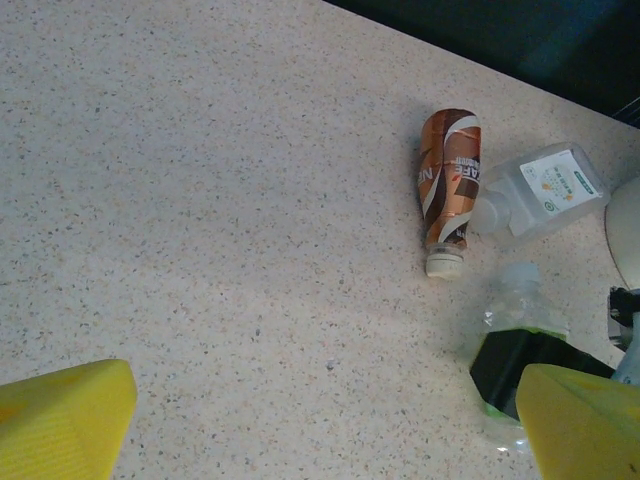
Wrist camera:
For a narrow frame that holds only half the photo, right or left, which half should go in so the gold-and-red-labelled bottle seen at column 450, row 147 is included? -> right
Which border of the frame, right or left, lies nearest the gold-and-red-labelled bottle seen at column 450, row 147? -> right
